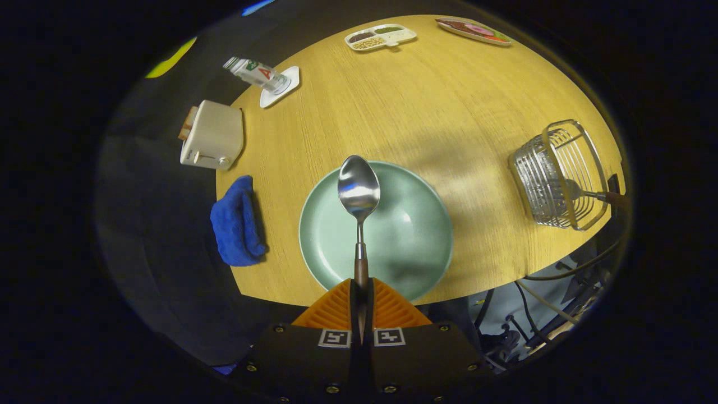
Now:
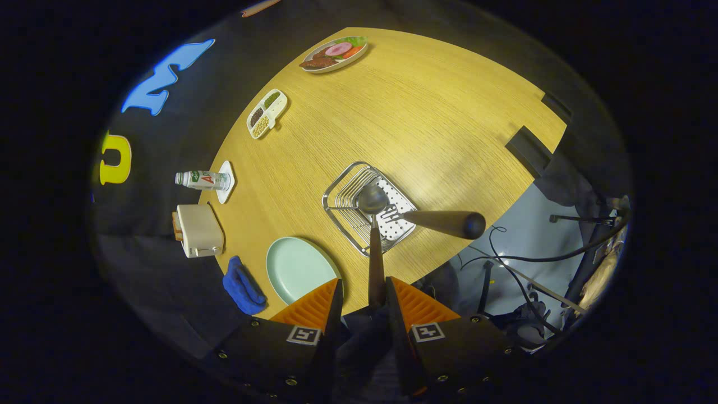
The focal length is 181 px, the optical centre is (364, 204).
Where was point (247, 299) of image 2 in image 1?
[239, 244]
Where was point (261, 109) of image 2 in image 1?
[371, 33]
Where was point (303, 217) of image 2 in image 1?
[410, 147]
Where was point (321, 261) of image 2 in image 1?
[418, 218]
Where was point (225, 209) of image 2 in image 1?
[263, 115]
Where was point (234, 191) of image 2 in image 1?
[288, 96]
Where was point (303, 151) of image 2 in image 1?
[433, 78]
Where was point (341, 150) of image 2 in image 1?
[488, 98]
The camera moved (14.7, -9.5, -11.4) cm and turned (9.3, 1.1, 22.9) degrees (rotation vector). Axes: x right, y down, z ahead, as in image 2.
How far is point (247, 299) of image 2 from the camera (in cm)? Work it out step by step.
Match in image 1: (239, 244)
Lens distortion: too large to triangulate
Depth by eye ≈ 34.8 cm
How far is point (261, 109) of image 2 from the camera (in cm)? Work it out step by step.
Match in image 1: (371, 33)
Lens distortion: too large to triangulate
Depth by eye ≈ 43.1 cm
